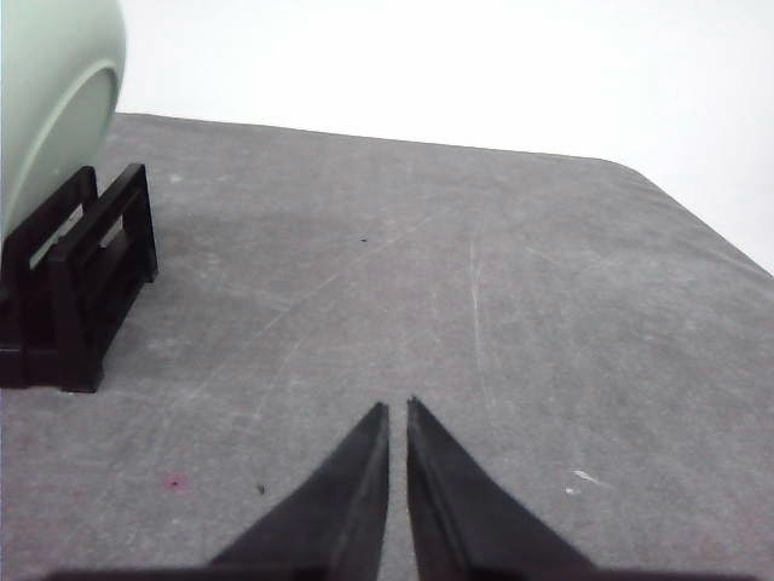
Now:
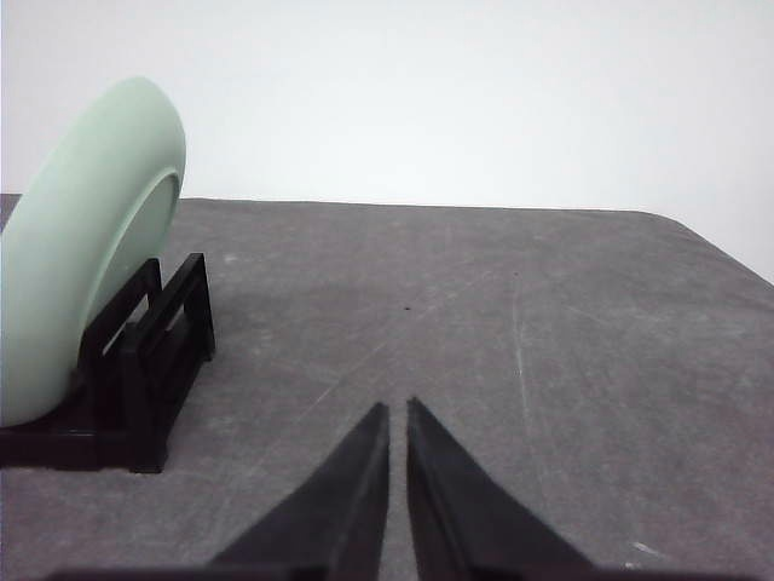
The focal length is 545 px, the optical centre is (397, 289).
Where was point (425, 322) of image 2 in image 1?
[381, 255]
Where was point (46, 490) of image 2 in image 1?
out of view
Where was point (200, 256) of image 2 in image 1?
[140, 167]
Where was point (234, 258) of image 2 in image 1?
[180, 179]
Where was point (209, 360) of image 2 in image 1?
[151, 281]
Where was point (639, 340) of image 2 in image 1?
[591, 282]
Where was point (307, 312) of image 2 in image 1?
[259, 239]
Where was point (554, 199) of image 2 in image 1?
[518, 140]
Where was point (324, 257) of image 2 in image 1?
[279, 183]
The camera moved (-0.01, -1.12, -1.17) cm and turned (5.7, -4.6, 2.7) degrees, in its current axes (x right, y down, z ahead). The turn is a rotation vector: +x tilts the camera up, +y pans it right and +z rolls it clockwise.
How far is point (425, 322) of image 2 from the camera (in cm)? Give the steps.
Match in image 1: (381, 255)
Lens distortion: small
Without the rotation = (381, 255) rotated by (-5.7, 4.6, -2.7) degrees = (424, 309)
Disparity in y = 309 − 322 = -13 px
Pixels from centre = 309 − 289 = 20 px
Depth = (focal length × move down − pixels from centre × move ahead) ÷ disparity = (545 × (-1.12) − 20 × (-1.17)) ÷ (-13) = (-610.4 − (-23.4)) ÷ (-13) = -587 ÷ (-13) = 45.2 cm
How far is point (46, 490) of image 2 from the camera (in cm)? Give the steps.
Match in image 1: out of view, so can't triangulate
Estimated depth ≈ 27.9 cm
